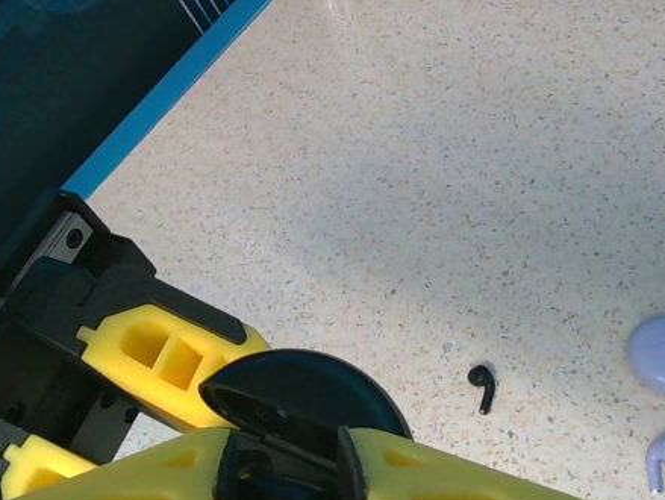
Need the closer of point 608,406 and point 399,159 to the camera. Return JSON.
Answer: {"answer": "point 608,406"}
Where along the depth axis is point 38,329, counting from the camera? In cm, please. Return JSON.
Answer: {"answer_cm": 13.4}
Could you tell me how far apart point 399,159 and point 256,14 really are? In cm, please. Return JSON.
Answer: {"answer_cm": 34.5}
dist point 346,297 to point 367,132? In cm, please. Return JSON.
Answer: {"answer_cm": 17.7}
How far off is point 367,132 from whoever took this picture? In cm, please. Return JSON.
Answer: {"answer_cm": 57.7}
